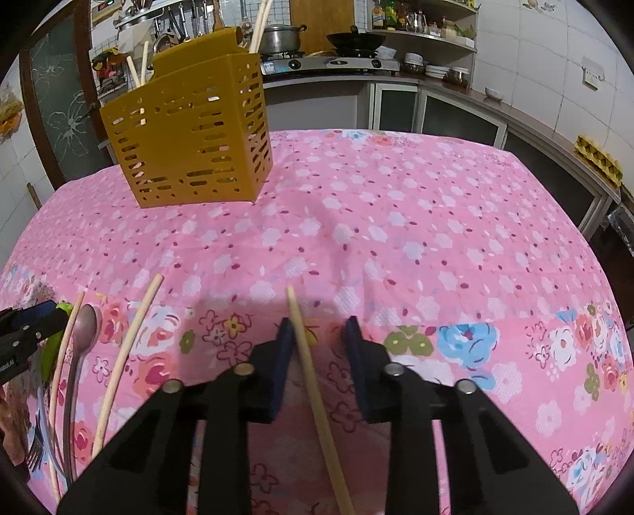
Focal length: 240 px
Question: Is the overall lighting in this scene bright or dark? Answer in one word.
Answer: Bright

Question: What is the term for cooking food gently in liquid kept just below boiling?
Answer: Simmering

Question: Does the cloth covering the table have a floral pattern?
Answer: Yes, it has flowers.

Question: distance camera point (x=207, y=242)
(Unit: cm) Answer in JSON.
Answer: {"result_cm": 17.5}

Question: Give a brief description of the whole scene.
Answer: A table with a pink flowered cover stands in a kitchen, holding a slotted mustard-yellow basket and several thin wooden sticks. Black gripper jaws reach in from the bottom edge. Behind the table are a curved counter with pots on a stove, shelves and white wall tiles.

